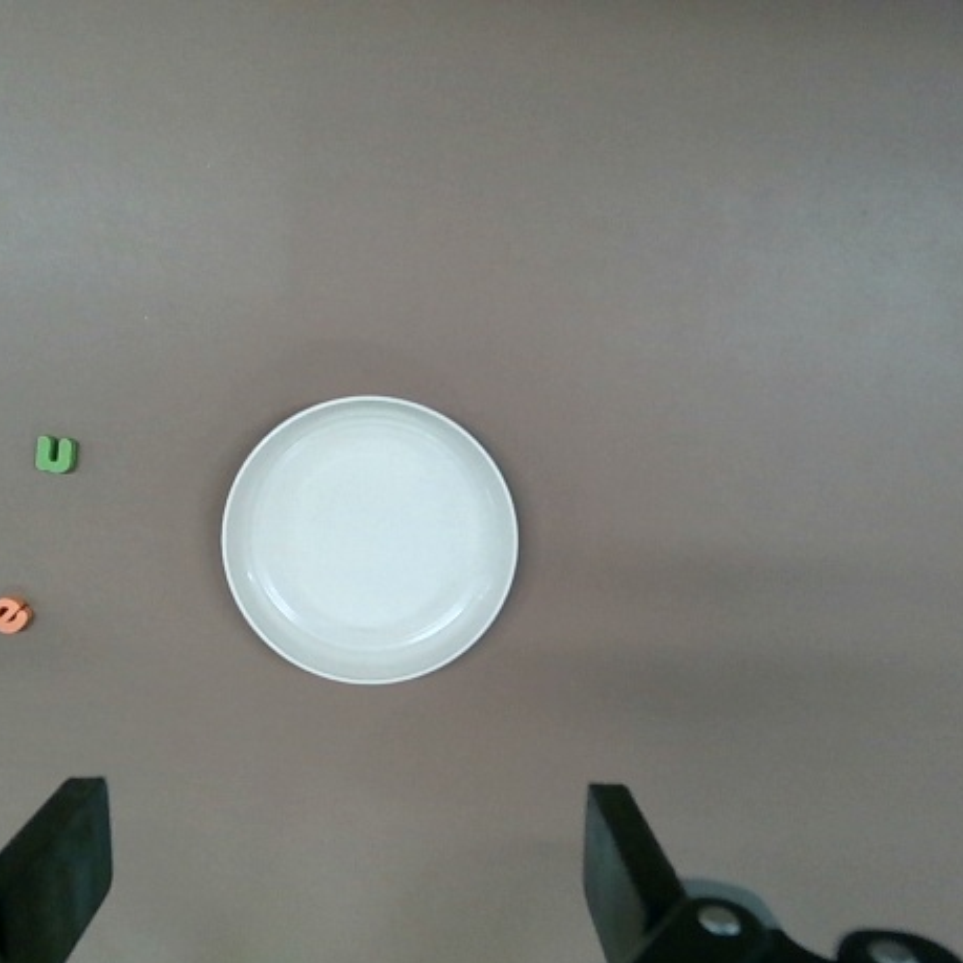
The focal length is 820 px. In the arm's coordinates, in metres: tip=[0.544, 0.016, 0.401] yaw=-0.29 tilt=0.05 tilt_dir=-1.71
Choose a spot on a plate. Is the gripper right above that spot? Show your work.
Plate: at (368, 529)
Where the gripper would land: (382, 499)
Gap right in the image ≈ -0.010 m
Gap up in the image ≈ -0.021 m
Image right, in the arm's axes = (cos(yaw), sin(yaw)) = (cos(-0.29), sin(-0.29)) = (0.958, -0.286)
Image up, in the arm's axes = (-sin(yaw), cos(yaw)) = (0.286, 0.958)
Move = gap right · image right + gap up · image up = -0.010 · (0.958, -0.286) + (-0.021) · (0.286, 0.958) = (-0.016, -0.017) m
New position = tip + move = (0.544, 0.016) + (-0.016, -0.017) = (0.528, -0.001) m
Length of the move = √((-0.016)² + (-0.017)²) = 0.023 m
Lined up (within 0.02 m)? 0.023 ≥ 0.02, so no
